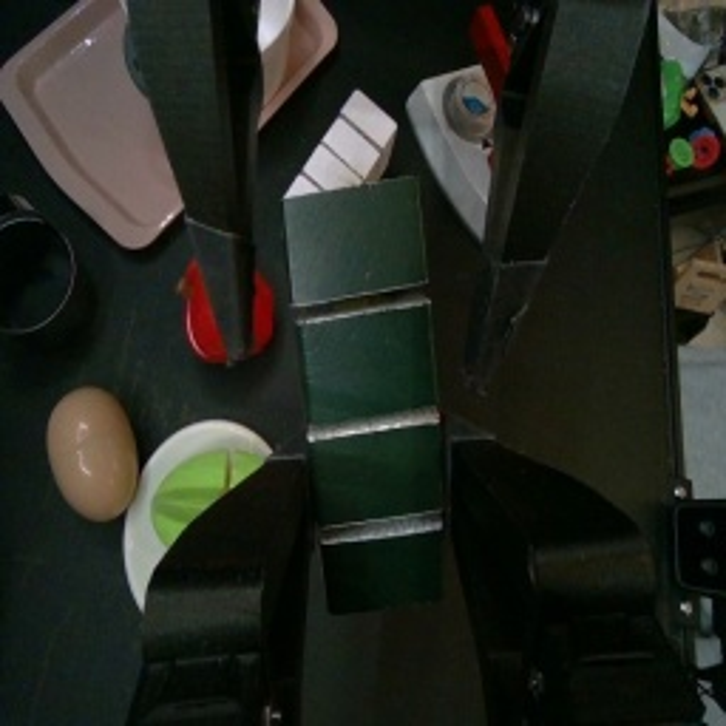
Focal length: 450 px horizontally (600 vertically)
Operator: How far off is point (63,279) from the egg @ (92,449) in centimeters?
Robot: 11.8
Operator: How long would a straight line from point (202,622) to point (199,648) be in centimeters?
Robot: 0.3
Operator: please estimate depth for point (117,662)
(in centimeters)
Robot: 30.3
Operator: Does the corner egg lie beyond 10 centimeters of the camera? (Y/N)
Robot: corner egg not visible
